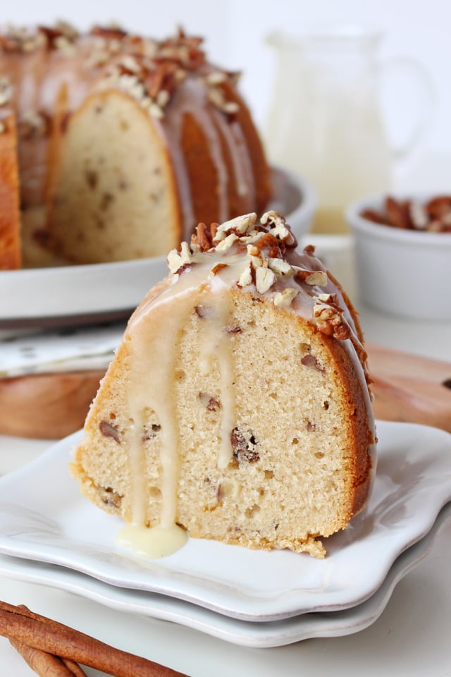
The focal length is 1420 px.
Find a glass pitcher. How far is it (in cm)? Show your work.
Pixel: (337, 117)
Endpoints: (330, 28), (345, 231)
Apparent span = sqrt((345 - 330)^2 + (231 - 28)^2) = 204 px
Real span: about 10.7 cm
Depth = focal length * real span / apparent span = 1420 * 10.7 / 204 = 74.5 cm
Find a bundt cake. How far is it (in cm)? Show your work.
Pixel: (234, 400)
Endpoints: (197, 536), (282, 217)
Apparent span = sqrt((282 - 197)^2 + (536 - 217)^2) = 330 px
Real span: about 10.9 cm
Depth = focal length * real span / apparent span = 1420 * 10.9 / 330 = 46.9 cm
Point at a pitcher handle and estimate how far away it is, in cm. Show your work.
Pixel: (422, 110)
Endpoints: (404, 172), (409, 58)
Apparent span = sqrt((409 - 404)^2 + (172 - 58)^2) = 114 px
Real span: about 6.2 cm
Depth = focal length * real span / apparent span = 1420 * 6.2 / 114 = 77.2 cm
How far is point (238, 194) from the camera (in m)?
0.626
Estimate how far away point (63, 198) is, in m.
0.656
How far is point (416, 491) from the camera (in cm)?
47.7
